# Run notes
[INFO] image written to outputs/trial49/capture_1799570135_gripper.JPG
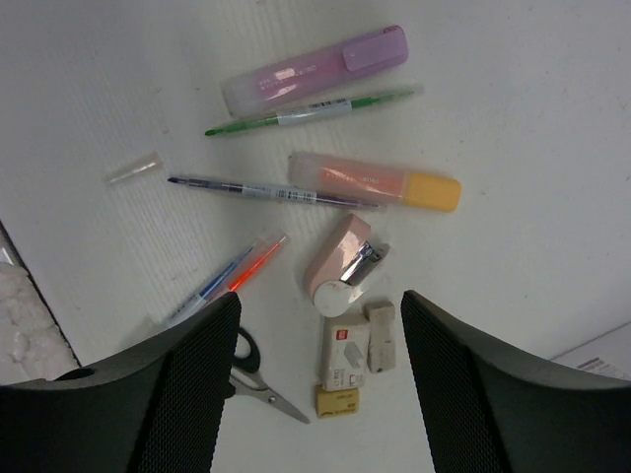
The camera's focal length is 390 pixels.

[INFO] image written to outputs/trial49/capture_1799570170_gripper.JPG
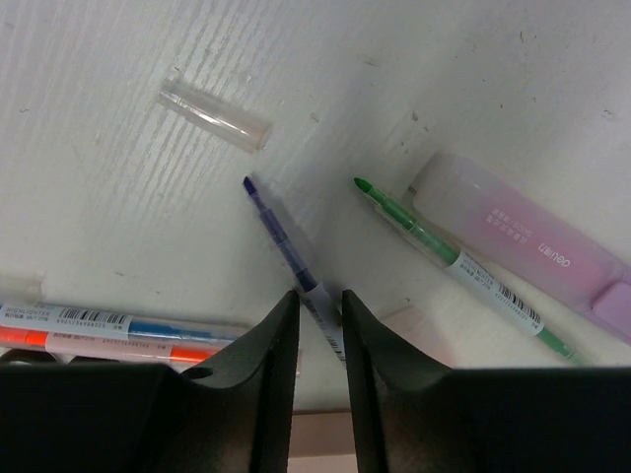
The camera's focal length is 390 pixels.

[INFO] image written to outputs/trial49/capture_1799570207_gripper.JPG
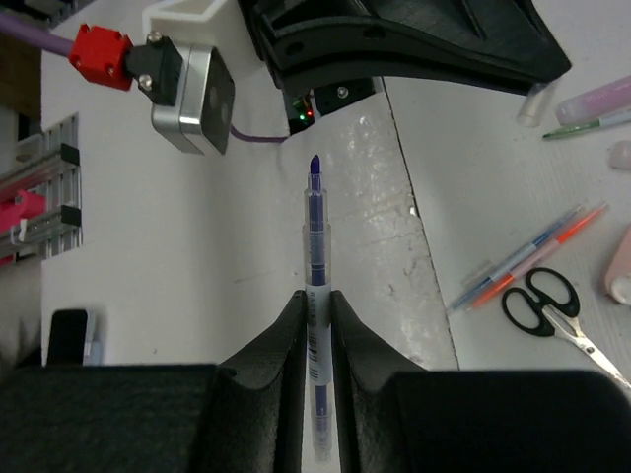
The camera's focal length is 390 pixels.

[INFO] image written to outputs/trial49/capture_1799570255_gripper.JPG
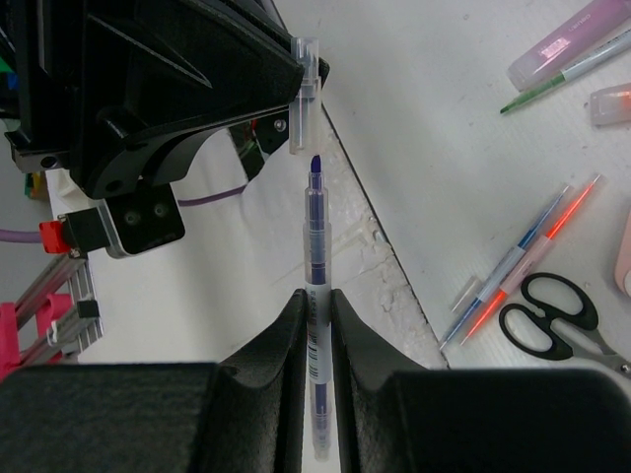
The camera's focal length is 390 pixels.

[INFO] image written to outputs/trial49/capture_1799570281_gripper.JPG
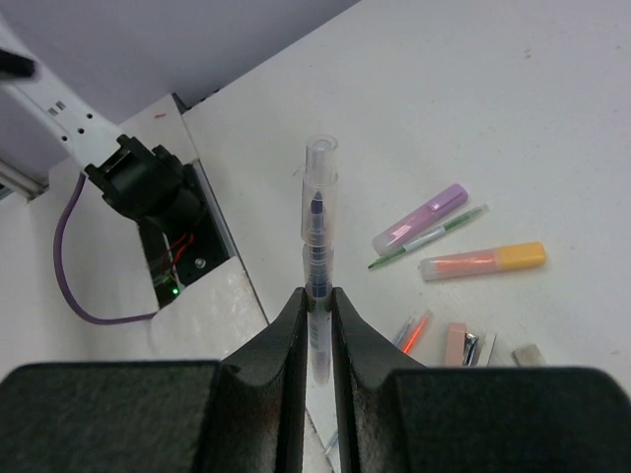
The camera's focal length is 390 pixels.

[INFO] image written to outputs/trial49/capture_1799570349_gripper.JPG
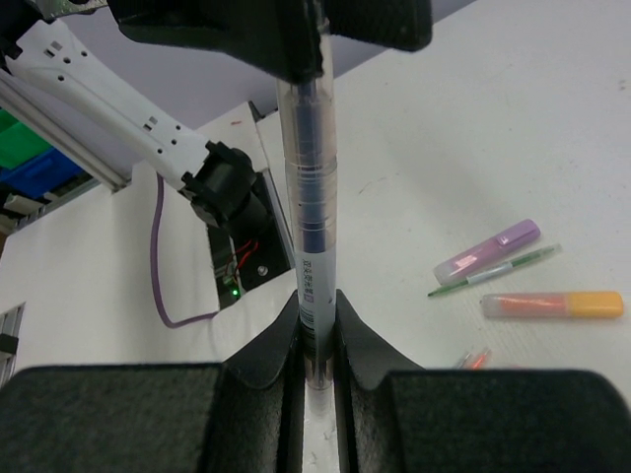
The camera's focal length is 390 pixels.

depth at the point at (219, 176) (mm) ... 451
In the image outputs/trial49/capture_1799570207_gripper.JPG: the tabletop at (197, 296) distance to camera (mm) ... 494
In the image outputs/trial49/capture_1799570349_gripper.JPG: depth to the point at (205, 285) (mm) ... 556
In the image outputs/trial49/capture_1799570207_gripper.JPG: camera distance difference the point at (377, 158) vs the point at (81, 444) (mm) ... 393
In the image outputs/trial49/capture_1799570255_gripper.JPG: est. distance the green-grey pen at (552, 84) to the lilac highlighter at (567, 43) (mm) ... 27
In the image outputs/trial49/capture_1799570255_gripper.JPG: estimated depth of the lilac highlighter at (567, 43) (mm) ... 265
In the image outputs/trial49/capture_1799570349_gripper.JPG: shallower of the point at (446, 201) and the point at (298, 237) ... point at (298, 237)
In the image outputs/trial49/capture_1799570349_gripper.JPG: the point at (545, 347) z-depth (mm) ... 363
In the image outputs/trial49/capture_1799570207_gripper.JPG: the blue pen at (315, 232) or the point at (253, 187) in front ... blue pen at (315, 232)
